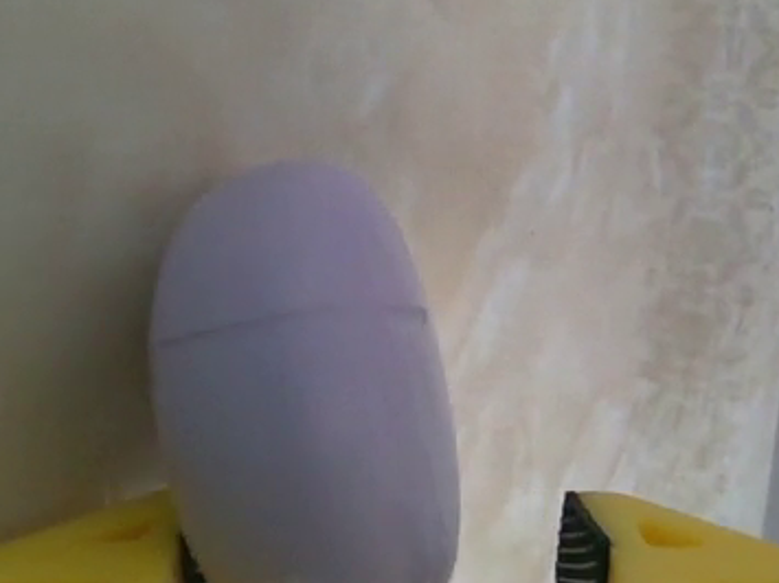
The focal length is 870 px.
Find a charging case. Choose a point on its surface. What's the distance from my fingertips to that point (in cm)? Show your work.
Where the fingertips would meet: pixel (396, 532), depth ≈ 9.4 cm
Charging case: pixel (306, 410), depth ≈ 7.0 cm
Ahead = object depth - fingertip depth = 7.0 - 9.4 = -2.4 cm
Right of the fingertips ≈ -0.8 cm
Down from the fingertips ≈ -1.8 cm
Total distance = √(ahead² + right² + down²) = √((-2.4)² + (-0.8)² + (-1.8)²) = 3.1 cm
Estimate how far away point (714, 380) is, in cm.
31.0
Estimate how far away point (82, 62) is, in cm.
8.3
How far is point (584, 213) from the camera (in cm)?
19.0
